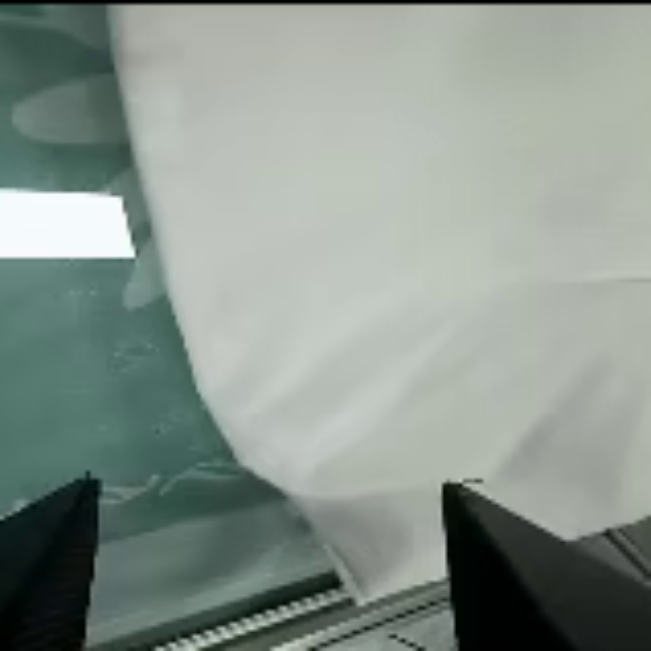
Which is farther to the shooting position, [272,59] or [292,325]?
[292,325]

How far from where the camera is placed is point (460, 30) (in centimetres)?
20.0

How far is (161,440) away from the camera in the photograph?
231 millimetres

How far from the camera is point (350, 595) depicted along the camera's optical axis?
0.358m

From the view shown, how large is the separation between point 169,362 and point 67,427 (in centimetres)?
2.6

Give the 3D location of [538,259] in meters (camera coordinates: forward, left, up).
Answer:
(0.273, -0.058, 0.018)

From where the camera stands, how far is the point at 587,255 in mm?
289

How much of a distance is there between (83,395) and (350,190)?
7.1cm

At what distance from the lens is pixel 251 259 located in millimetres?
204

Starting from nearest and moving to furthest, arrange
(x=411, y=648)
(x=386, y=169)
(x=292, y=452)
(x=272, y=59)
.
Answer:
1. (x=272, y=59)
2. (x=386, y=169)
3. (x=292, y=452)
4. (x=411, y=648)

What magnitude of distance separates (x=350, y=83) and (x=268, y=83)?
0.065 ft

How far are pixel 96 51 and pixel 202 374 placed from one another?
0.283 ft

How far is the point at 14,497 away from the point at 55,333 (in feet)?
0.152

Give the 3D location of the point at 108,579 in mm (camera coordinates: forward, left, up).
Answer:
(258, 58, -68)

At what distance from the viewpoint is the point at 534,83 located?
0.739 ft

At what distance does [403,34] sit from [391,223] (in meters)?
0.047

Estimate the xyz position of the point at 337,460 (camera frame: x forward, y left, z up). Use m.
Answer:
(0.276, -0.003, -0.038)

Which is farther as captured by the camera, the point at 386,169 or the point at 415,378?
the point at 415,378

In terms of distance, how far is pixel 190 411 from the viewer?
0.755 ft

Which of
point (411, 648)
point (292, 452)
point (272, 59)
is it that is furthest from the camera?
point (411, 648)

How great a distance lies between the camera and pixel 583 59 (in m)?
0.230

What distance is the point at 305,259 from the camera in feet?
0.705

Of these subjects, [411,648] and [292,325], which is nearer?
[292,325]
